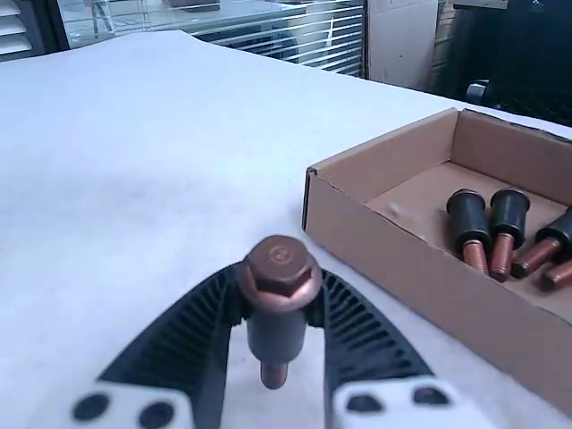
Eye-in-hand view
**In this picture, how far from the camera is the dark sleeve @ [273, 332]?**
Approx. 4.6 inches

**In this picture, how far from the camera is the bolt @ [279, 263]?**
Approx. 4.4 inches

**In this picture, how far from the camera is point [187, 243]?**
Approx. 8.7 inches

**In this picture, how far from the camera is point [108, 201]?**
Approx. 9.8 inches

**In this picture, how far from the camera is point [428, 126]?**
Approx. 10.7 inches

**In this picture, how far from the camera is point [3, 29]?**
Approx. 21.7 inches

